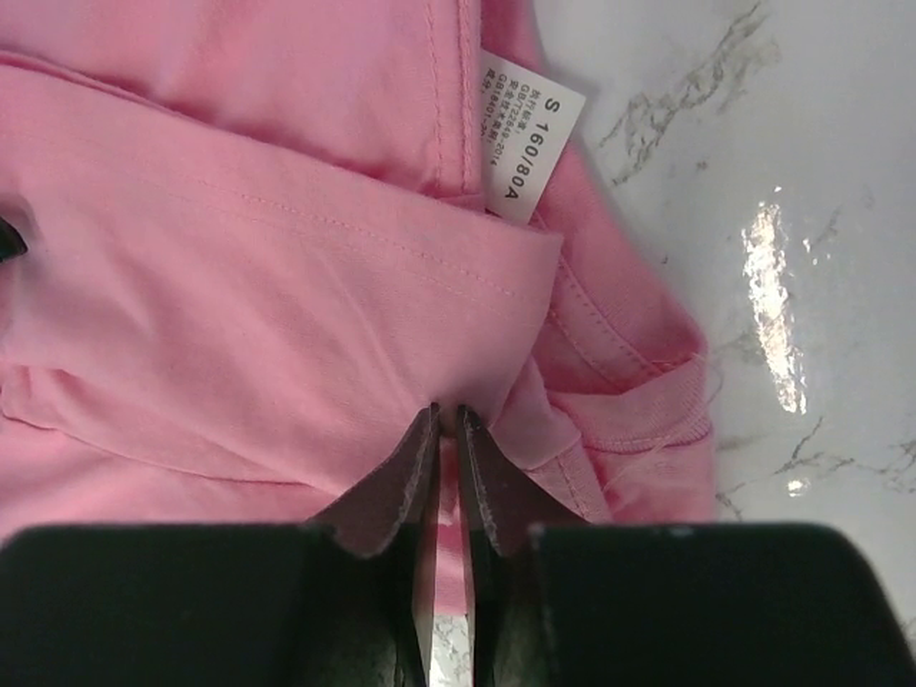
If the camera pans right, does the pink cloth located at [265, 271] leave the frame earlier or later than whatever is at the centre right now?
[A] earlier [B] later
A

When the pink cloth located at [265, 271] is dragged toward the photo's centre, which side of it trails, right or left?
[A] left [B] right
A

